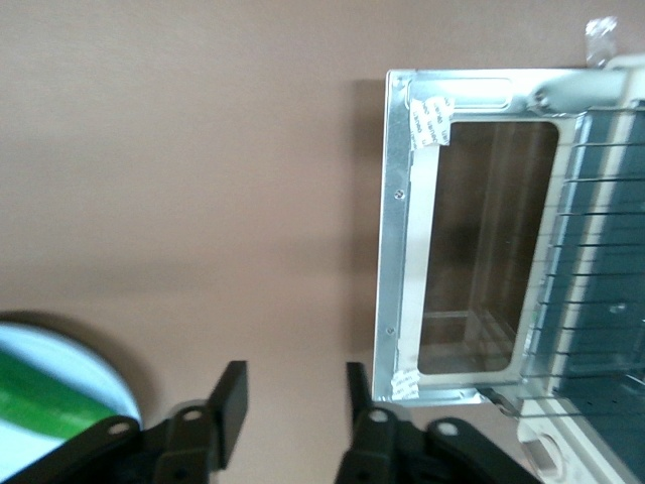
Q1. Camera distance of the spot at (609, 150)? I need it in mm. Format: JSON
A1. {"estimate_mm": 279}

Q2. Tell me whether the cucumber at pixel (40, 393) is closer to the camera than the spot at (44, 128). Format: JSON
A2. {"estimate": false}

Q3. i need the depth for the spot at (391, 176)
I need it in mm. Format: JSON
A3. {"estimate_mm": 278}

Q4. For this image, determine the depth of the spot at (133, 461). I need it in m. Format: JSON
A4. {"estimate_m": 0.10}

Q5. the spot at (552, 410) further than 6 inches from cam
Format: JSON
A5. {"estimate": true}

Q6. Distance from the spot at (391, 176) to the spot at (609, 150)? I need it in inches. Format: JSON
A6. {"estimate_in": 6}

